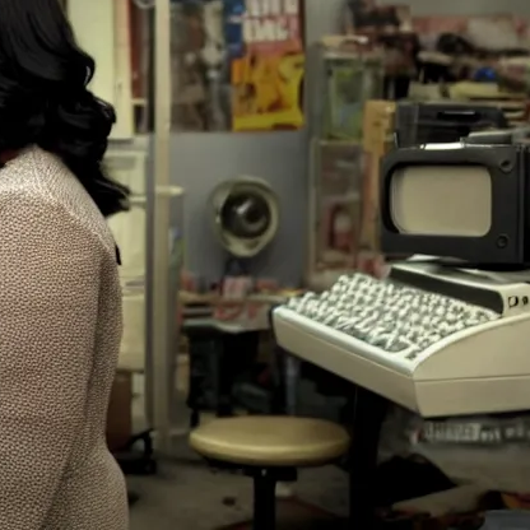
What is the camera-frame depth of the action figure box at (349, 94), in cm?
317.6
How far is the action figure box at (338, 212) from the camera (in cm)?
321.7
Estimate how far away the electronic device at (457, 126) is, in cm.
283.8
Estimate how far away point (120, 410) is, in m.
3.13
